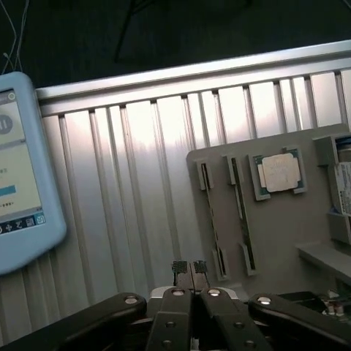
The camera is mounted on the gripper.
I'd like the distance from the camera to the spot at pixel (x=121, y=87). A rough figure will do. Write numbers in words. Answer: Thirty-seven centimetres.
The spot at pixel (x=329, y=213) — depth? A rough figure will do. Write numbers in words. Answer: Thirty-six centimetres.
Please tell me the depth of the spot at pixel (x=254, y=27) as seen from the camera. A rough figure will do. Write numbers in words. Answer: One hundred twenty centimetres.
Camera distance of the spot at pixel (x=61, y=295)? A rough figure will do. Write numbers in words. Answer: Thirty-seven centimetres.
